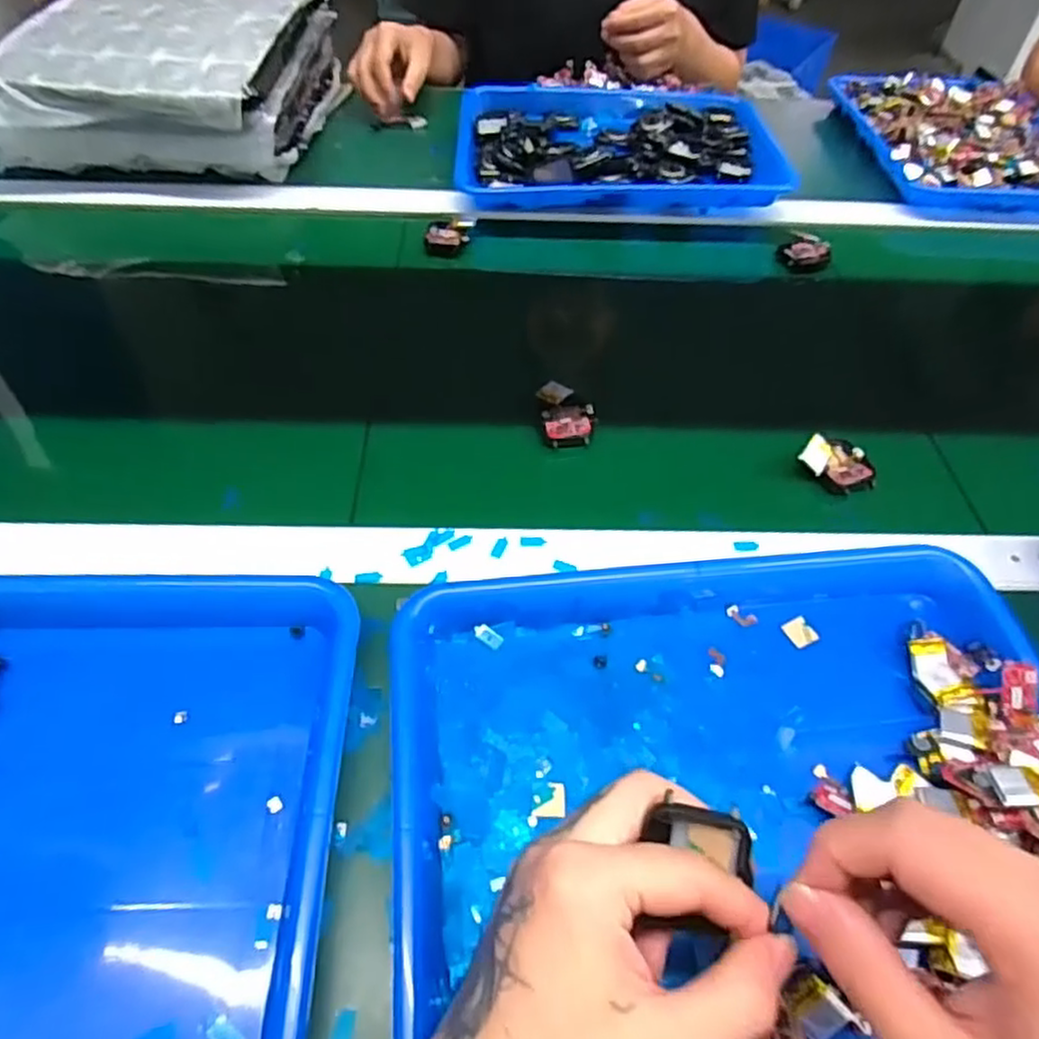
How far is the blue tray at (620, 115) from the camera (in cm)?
73.2
